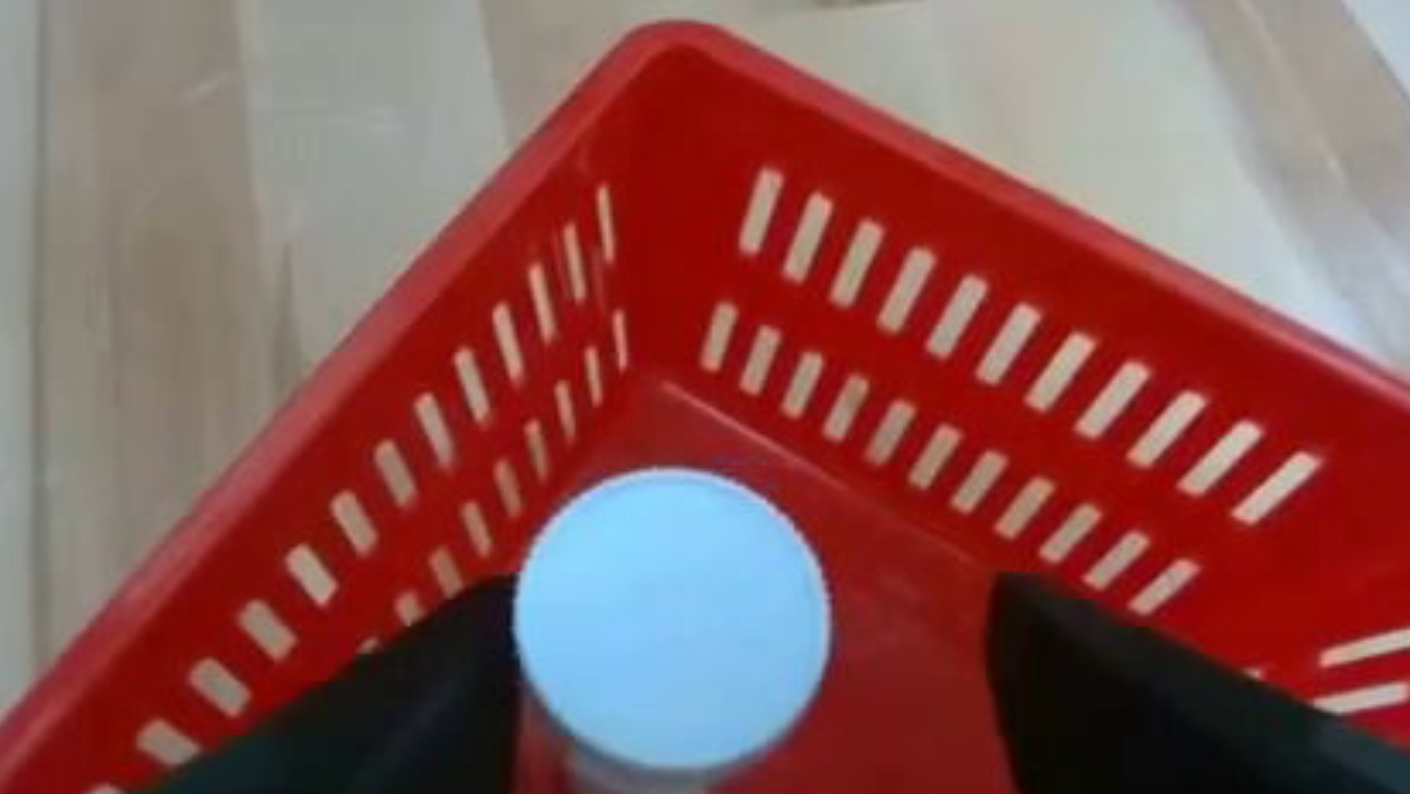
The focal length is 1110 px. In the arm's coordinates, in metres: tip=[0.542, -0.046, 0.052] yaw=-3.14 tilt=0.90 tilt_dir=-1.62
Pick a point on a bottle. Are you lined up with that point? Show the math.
Bottle: at (669, 628)
Spot straight below the gripper: (768, 627)
Offset right in the image: about -0.011 m
Offset up in the image: about -0.002 m
Image right, in the arm's axes = (cos(yaw), sin(yaw)) = (cos(-3.14), sin(-3.14)) = (-1.000, -0.002)
Image up, in the arm's axes = (-sin(yaw), cos(yaw)) = (0.002, -1.000)
Move = offset right * image right + offset up * image up = -0.011 * (-1.000, -0.002) + (-0.002) * (0.002, -1.000) = (0.011, 0.002) m
Target = tip + move = (0.542, -0.046) + (0.011, 0.002) = (0.553, -0.044) m
Length of the move = sqrt(0.011^2 + 0.002^2) = 0.011 m
Lined up (within 0.02 m)? 0.011 < 0.02, so yes
